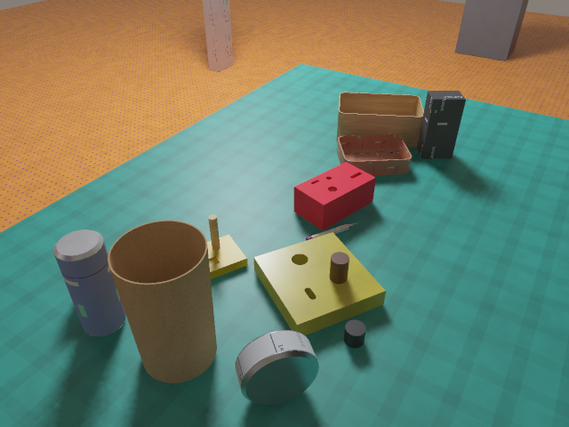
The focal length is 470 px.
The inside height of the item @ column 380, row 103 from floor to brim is 6.7 centimetres.
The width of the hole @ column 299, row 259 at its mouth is 2.4 centimetres.
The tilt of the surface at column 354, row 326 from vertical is 90°.
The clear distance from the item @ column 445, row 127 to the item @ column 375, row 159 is 3.7 centimetres.
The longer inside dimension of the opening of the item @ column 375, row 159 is 12.3 centimetres.
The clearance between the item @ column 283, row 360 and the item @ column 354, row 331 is 6.2 centimetres.
